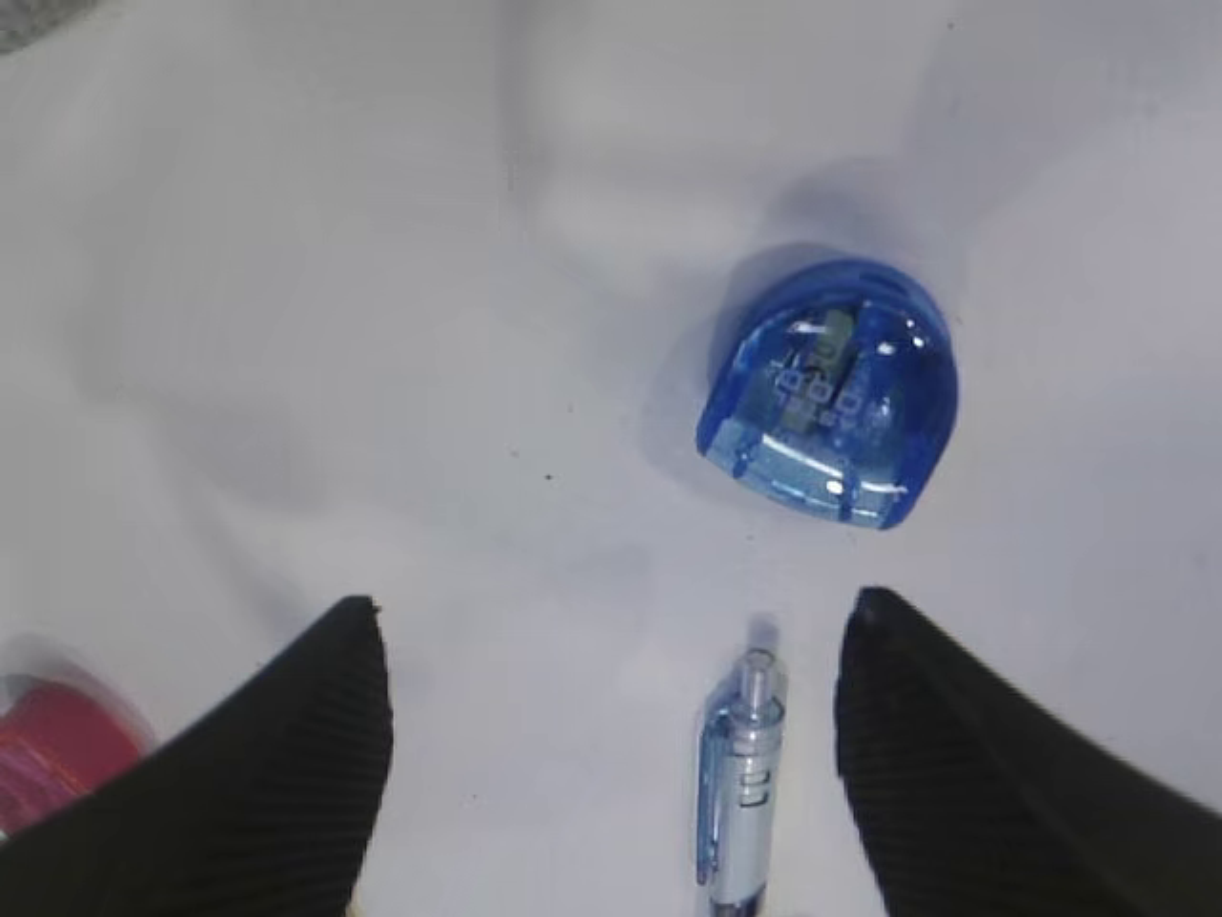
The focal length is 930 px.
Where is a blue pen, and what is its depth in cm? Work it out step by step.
Pixel: (736, 799)
Edges: (698, 765), (776, 774)
Span in the image = sqrt((776 - 698)**2 + (774 - 765)**2) = 79 px
Physical span ~ 1.7 cm
Depth = focal length * physical span / span in the image = 930 * 1.7 / 79 = 20.0 cm
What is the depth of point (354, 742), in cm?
10.5
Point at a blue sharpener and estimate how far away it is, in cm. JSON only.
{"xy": [831, 411], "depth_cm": 14.3}
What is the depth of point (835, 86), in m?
0.143
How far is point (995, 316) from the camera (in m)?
0.149
